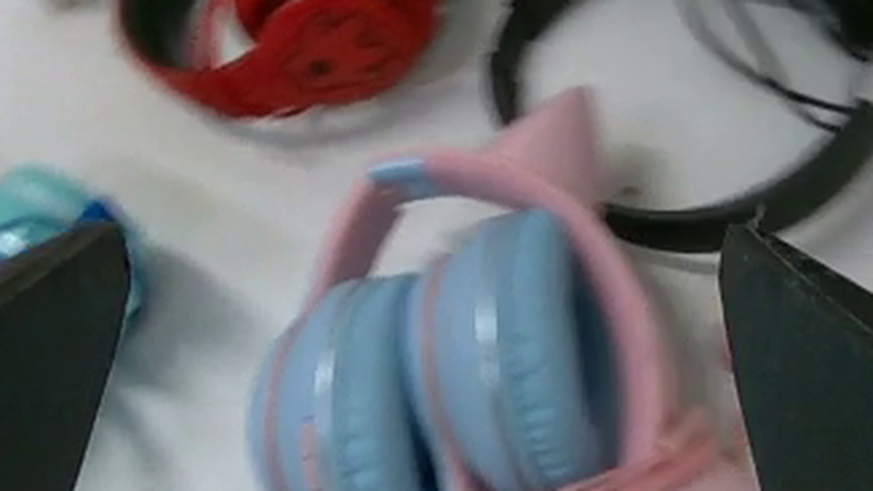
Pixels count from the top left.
forward gap from the fingertips along the gripper's axis to the headphones @ (468, 412) ... 4.4 centimeters
end effector lateral offset to the headphones @ (468, 412) ... right by 0.8 centimeters
